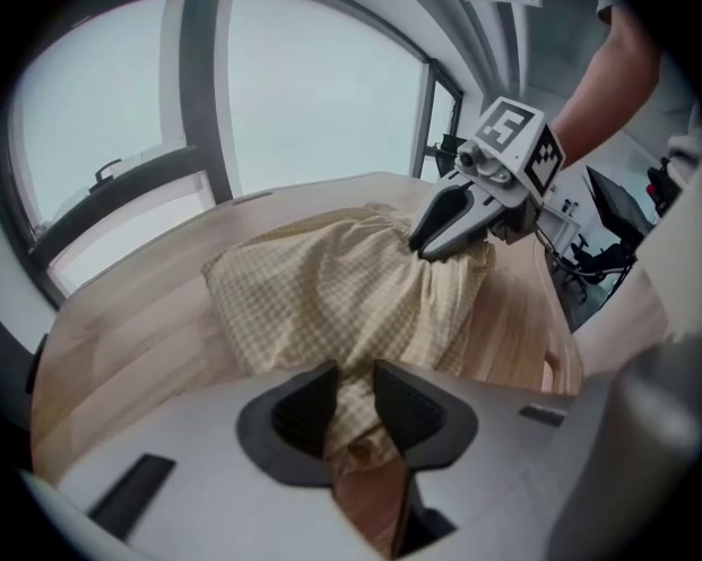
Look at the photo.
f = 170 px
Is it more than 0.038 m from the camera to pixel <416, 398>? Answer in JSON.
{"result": true}
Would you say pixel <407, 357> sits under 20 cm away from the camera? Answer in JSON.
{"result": true}
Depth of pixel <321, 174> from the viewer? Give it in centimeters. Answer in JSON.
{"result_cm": 90.4}
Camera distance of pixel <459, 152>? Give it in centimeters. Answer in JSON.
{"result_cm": 14.3}
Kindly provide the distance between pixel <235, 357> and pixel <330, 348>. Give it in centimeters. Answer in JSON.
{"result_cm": 7.7}
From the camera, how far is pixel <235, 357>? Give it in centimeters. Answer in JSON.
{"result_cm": 11.3}
